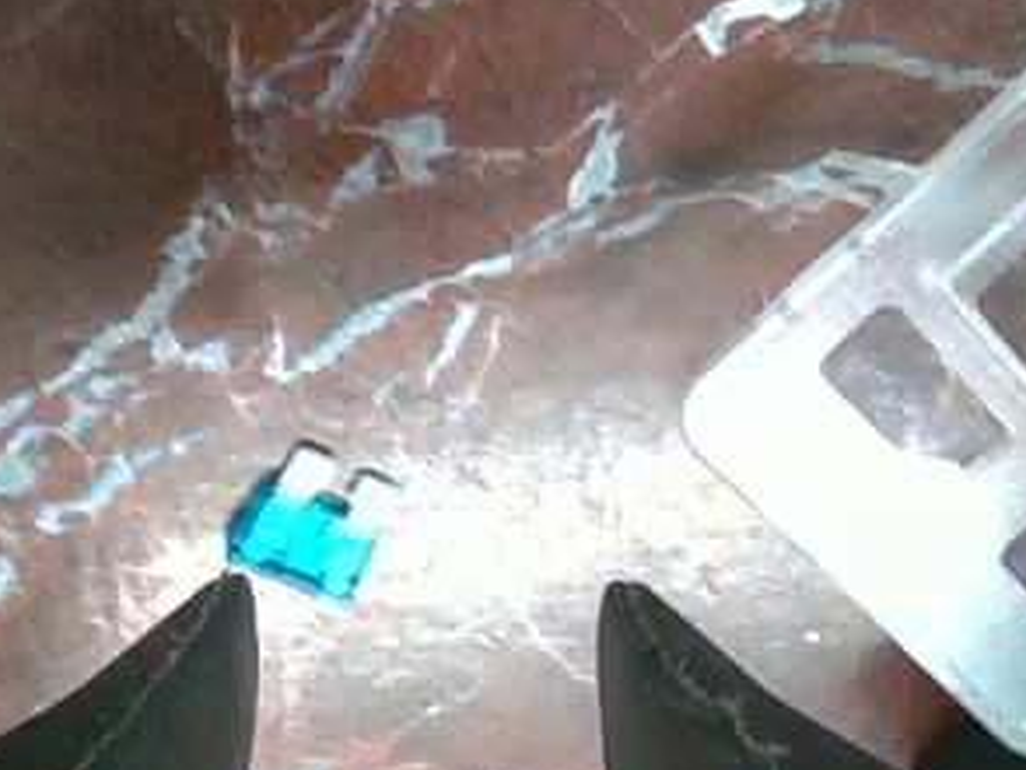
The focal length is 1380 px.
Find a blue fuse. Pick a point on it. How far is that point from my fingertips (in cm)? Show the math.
Where the fingertips would meet: pixel (374, 597), depth ~ 15.0 cm
Blue fuse: pixel (306, 533), depth ~ 18.7 cm
Forward = object depth - fingertip depth = 18.7 - 15.0 = 3.7 cm
Right of the fingertips ~ -1.1 cm
Down from the fingertips ~ -0.4 cm
Distance = sqrt(forward**2 + right**2 + down**2) = sqrt(3.7**2 + (-1.1)**2 + (-0.4)**2) = 3.9 cm
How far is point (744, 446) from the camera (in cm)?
16.5
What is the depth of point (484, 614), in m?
0.20
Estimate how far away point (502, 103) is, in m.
0.17
